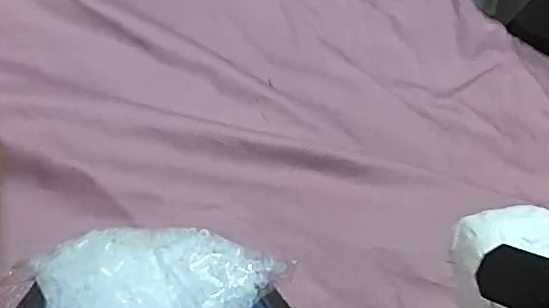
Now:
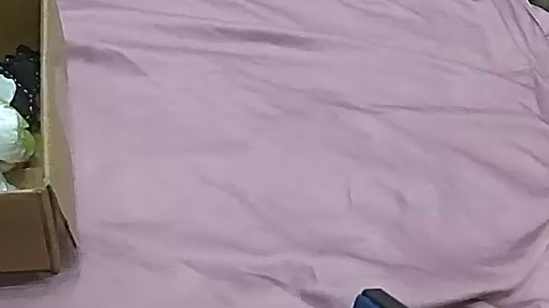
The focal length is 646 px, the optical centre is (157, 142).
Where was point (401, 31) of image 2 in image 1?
[479, 154]
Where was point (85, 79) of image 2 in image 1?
[33, 217]
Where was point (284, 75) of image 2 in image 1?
[333, 226]
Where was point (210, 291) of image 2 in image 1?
out of view
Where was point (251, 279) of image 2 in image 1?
out of view
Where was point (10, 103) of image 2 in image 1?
out of view
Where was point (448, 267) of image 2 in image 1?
out of view
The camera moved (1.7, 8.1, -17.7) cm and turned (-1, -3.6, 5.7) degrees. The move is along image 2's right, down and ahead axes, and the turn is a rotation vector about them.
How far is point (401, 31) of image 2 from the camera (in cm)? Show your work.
Match in image 1: (479, 154)
Lens distortion: too large to triangulate
Depth by eye ≈ 56.5 cm
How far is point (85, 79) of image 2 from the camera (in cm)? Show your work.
Match in image 1: (33, 217)
Lens distortion: small
Corrected for the turn = (33, 217) rotated by (1, 3.6, -5.7) degrees = (82, 215)
Parallax in y = 215 − 79 = 136 px
Pixels from centre = 215 − 142 = 73 px
Depth = (focal length × move down − pixels from centre × move ahead) ÷ parallax = (646 × 8.1 − 73 × (-17.7)) ÷ 136 = (5232.6 − (-1292.1)) ÷ 136 = 6524.7 ÷ 136 = 48.0 cm
